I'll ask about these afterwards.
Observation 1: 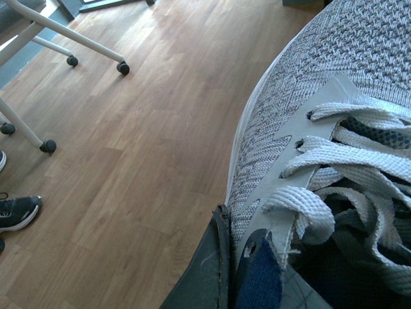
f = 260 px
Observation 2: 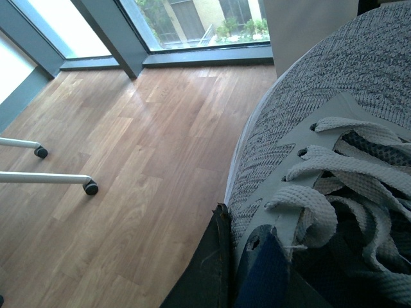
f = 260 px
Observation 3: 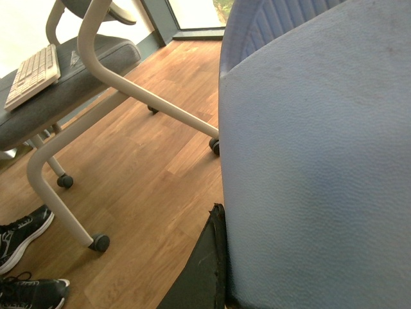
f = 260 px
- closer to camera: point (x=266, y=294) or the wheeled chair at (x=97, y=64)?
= point (x=266, y=294)
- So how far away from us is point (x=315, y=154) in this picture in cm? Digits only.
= 6.1
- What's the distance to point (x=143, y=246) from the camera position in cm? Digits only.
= 71.2
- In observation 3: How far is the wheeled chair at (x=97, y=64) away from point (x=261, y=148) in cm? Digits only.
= 50.6
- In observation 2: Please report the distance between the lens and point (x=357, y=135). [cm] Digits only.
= 8.9
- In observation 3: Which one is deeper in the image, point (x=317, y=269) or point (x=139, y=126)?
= point (x=139, y=126)
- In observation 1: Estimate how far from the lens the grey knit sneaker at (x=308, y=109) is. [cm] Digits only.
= 9.9
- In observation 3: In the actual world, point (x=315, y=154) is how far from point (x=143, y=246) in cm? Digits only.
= 72.4
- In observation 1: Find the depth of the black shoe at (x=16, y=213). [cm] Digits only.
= 85.9
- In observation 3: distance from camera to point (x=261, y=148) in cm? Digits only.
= 6.8
